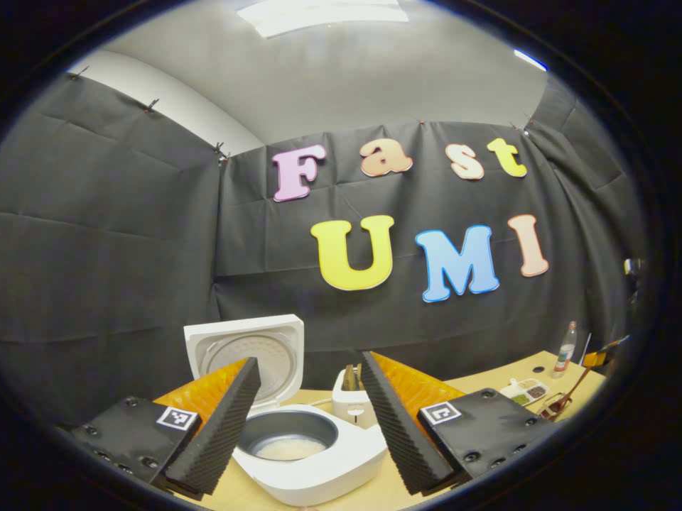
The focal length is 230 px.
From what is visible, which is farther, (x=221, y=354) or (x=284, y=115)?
(x=284, y=115)

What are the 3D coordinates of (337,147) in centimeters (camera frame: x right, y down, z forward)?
(0.4, -65.1, 108.9)

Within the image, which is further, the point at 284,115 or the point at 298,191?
the point at 284,115

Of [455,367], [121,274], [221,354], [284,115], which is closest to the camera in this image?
[221,354]

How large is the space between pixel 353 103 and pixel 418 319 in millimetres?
2577

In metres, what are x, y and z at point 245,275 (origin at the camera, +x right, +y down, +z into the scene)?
(-0.457, 0.112, 1.015)

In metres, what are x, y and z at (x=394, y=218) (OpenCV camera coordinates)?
(0.231, -0.174, 0.936)

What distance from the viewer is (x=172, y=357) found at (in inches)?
26.16

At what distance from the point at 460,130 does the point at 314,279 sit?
1.199m

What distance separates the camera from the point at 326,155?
3.584ft

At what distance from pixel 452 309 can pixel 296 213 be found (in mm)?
841

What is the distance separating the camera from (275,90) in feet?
6.209

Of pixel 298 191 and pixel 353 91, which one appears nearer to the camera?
pixel 298 191

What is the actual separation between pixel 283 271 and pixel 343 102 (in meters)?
2.379

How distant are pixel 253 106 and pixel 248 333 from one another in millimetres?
3069

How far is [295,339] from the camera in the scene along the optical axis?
460 mm

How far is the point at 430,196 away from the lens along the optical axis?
91.9 centimetres

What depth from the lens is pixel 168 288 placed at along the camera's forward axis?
2.448ft

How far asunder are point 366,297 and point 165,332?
2.813ft

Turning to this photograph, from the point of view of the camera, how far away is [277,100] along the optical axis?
2.069m

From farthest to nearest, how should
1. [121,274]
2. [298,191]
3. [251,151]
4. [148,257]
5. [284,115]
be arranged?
[284,115] > [251,151] > [298,191] > [148,257] > [121,274]

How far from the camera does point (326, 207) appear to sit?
3.330 feet

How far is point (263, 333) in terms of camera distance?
410 millimetres
